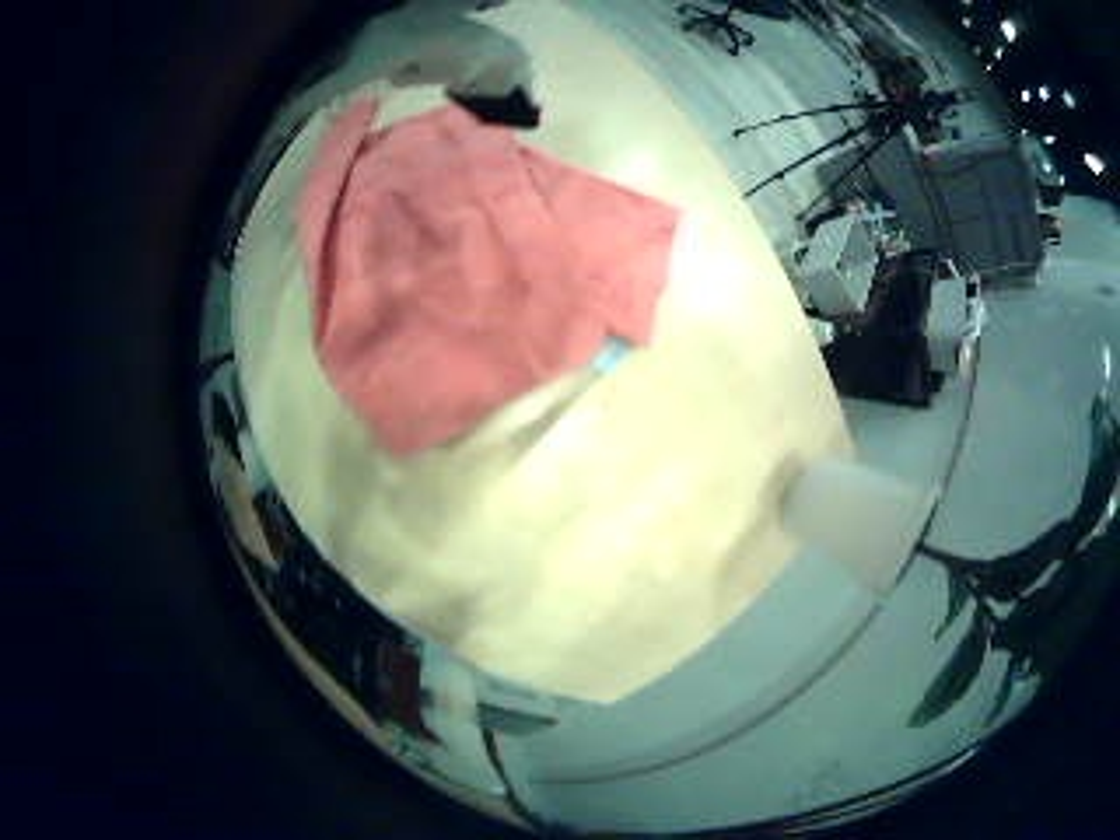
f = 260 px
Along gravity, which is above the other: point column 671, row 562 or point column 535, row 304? point column 535, row 304
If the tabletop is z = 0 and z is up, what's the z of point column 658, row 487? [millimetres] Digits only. 0
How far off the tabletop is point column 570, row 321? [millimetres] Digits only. 36
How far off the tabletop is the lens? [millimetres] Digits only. 254
